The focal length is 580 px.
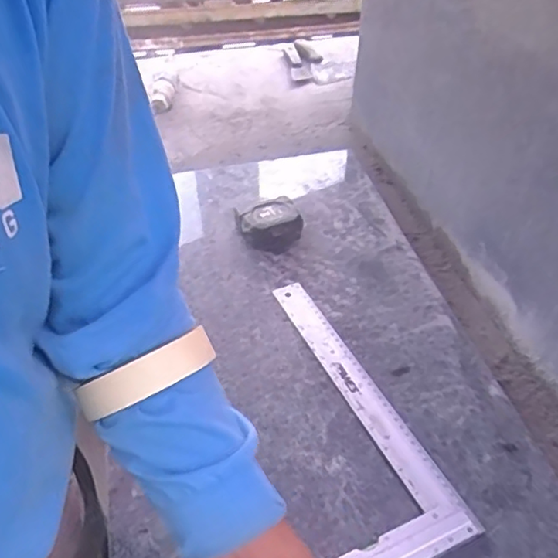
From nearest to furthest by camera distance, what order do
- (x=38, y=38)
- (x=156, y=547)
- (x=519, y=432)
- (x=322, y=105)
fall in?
(x=38, y=38), (x=156, y=547), (x=519, y=432), (x=322, y=105)

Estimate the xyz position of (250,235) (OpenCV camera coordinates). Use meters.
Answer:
(-0.040, -0.061, 0.803)

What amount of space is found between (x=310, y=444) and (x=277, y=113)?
0.767 metres

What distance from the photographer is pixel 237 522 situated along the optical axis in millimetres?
380

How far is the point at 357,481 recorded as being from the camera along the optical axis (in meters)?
0.577

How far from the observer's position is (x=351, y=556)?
51.7 cm

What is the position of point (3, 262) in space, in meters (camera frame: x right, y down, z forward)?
(-0.124, -0.007, 0.256)

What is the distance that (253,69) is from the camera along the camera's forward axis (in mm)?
1325

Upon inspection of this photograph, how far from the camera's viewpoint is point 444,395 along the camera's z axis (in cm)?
65.0

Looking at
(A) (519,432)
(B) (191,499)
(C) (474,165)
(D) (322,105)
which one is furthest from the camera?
(D) (322,105)

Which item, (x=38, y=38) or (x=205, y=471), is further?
(x=205, y=471)

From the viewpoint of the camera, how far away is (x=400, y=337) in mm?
707

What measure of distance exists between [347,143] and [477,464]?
64.9 centimetres

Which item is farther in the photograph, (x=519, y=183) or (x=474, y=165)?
(x=474, y=165)

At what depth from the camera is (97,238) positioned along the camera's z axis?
12.94 inches

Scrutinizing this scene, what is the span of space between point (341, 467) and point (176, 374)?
0.927 feet

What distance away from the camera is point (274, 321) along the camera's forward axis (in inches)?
28.38

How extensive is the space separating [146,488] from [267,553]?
0.297ft

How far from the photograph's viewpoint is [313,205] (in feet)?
2.924

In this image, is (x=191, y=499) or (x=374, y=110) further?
(x=374, y=110)

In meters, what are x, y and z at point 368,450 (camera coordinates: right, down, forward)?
(0.090, 0.174, 0.600)

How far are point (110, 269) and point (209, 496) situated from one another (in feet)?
0.516

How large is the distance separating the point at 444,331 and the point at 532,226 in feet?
0.514
